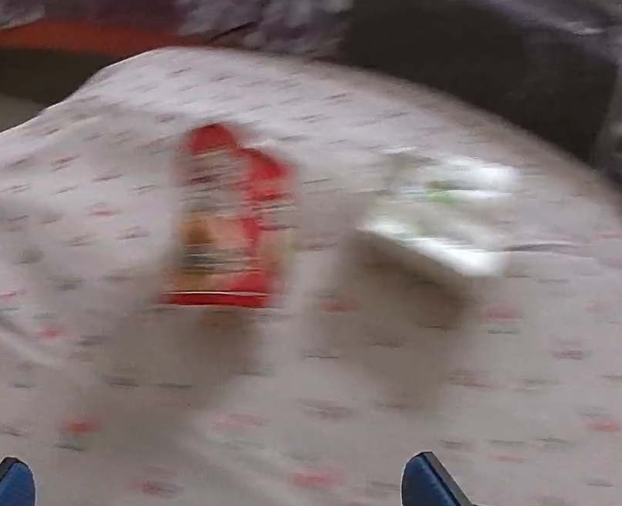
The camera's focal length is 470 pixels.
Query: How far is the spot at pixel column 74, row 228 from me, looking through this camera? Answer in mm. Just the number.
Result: 269
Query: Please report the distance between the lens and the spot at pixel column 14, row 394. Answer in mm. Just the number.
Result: 194
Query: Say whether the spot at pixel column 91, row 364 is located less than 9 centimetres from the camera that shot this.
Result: No.
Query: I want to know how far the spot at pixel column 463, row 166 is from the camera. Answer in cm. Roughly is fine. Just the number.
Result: 27
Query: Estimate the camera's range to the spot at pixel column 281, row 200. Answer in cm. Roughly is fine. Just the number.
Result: 24
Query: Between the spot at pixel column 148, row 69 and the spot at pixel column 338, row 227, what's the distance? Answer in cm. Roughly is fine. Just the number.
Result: 28
